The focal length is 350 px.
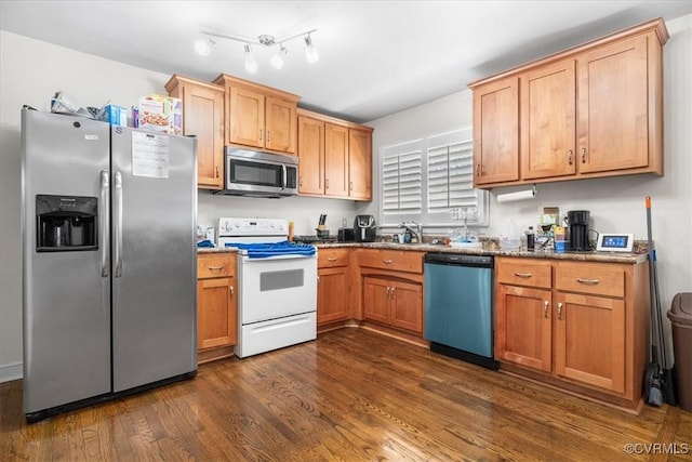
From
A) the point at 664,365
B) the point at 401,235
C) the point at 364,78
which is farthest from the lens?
the point at 401,235

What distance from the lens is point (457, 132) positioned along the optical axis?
3613 mm

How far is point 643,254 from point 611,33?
158 cm

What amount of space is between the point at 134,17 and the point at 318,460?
2913 mm

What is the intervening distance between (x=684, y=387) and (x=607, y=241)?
95 cm

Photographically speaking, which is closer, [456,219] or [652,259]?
[652,259]

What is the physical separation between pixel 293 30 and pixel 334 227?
2.48 m

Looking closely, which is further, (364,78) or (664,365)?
(364,78)

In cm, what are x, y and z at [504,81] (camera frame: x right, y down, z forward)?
(133, -125, 294)

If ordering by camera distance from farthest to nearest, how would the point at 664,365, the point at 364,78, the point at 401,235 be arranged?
the point at 401,235 > the point at 364,78 > the point at 664,365

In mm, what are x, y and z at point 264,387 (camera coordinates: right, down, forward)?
(-557, 1070, 2393)

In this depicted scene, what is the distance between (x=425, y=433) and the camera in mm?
1854

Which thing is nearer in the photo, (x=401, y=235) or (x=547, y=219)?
(x=547, y=219)

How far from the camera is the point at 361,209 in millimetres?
4746

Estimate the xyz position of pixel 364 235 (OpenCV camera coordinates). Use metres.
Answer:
(0.23, 0.05, 4.24)

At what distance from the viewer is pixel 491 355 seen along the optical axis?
268cm

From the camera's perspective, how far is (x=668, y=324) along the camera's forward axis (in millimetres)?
2426

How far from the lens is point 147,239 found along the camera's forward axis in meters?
2.35

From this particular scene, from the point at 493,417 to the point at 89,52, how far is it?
3.98 m

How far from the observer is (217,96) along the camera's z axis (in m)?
3.21

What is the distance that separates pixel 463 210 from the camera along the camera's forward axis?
11.6 ft

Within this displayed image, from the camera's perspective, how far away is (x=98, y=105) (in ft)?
9.69

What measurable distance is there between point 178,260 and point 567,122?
2.99 metres
